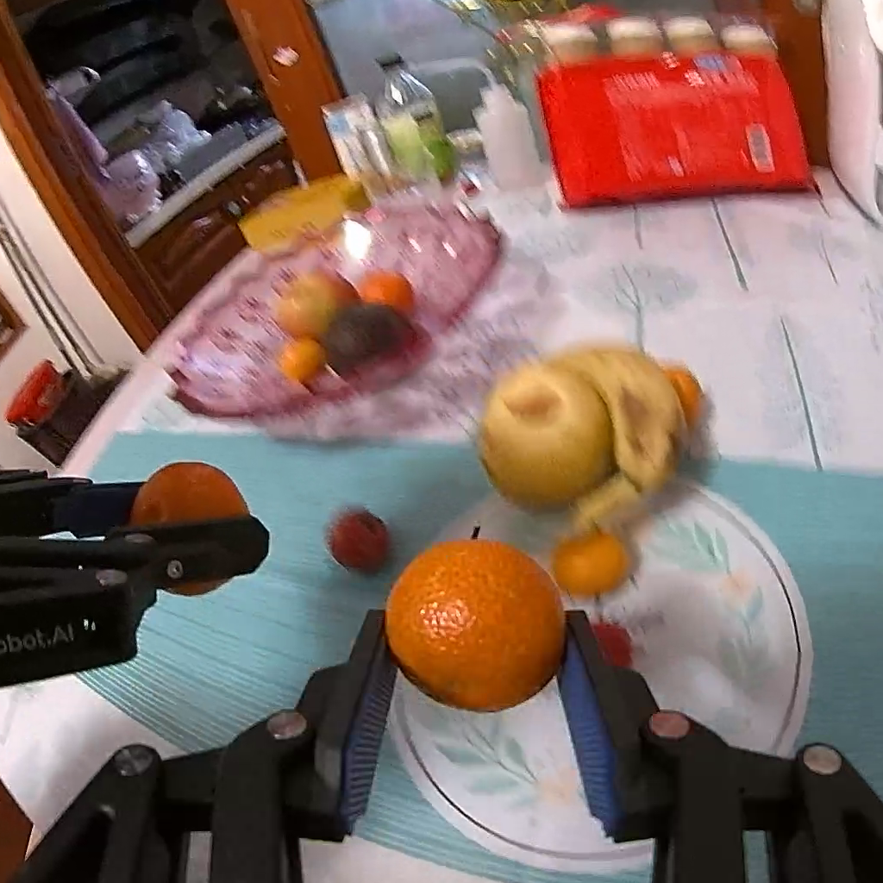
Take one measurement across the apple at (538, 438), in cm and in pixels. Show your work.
Physical span ≈ 6.6 cm
Edge pixels: (484, 469), (603, 402)
Span in pixels = √((603 - 484)² + (469 - 402)²) = 137 px
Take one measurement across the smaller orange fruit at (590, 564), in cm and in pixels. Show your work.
Physical span ≈ 2.8 cm
Edge pixels: (582, 535), (600, 594)
Span in pixels = √((600 - 582)² + (594 - 535)²) = 62 px
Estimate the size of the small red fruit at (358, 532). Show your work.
Physical span ≈ 3.3 cm
Edge pixels: (358, 509), (358, 571)
Span in pixels = 571 - 509 = 62 px
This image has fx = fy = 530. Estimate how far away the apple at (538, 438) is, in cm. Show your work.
Distance = focal length × physical span / span in pixels = 530 × 6.6 / 137 = 25.5 cm
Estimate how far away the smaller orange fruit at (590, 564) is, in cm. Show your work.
Distance = focal length × physical span / span in pixels = 530 × 2.8 / 62 = 23.9 cm
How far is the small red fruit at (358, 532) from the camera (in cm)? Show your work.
Distance = focal length × physical span / span in pixels = 530 × 3.3 / 62 = 28.2 cm
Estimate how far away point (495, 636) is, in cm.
9.8
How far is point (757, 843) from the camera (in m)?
0.141
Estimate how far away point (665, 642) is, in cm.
22.2
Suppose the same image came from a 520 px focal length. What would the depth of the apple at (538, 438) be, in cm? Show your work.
Distance = focal length × physical span / span in pixels = 520 × 6.6 / 137 = 25.1 cm
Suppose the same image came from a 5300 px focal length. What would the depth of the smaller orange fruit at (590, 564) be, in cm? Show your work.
Distance = focal length × physical span / span in pixels = 5300 × 2.8 / 62 = 239.4 cm
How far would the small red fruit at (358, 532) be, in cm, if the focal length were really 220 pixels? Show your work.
Distance = focal length × physical span / span in pixels = 220 × 3.3 / 62 = 11.7 cm
